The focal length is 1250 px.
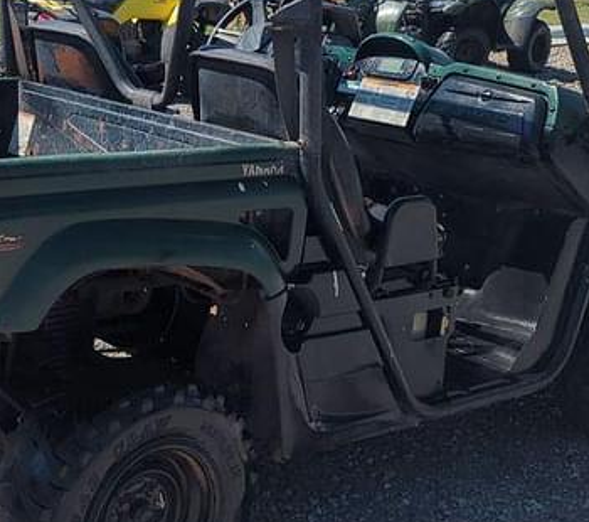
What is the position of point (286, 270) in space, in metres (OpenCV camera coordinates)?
(-0.02, 0.03, 3.50)

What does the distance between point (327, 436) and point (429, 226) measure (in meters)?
0.78

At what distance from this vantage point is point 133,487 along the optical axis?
132 inches

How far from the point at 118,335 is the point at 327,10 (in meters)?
1.38

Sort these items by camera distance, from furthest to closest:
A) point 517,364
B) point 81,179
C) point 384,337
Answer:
point 517,364
point 384,337
point 81,179

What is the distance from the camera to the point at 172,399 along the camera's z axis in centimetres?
330

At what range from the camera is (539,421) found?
5.16 meters

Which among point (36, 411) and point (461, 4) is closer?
point (36, 411)

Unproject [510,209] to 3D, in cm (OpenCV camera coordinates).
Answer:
(81, -19, 477)

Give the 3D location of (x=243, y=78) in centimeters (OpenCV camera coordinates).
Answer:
(-15, -55, 373)

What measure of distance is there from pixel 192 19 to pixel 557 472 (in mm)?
2220

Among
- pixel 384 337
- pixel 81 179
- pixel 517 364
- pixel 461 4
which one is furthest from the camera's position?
pixel 461 4

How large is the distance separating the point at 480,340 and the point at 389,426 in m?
0.92

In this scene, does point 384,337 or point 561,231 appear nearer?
point 384,337

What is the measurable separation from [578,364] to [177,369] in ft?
6.06

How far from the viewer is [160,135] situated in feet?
12.7

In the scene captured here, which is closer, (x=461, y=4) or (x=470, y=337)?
(x=470, y=337)

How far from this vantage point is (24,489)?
314cm

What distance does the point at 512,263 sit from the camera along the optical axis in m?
4.82

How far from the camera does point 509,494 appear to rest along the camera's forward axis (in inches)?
179

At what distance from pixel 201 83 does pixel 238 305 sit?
2.59ft

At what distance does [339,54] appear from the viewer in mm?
5571

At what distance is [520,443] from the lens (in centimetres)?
495
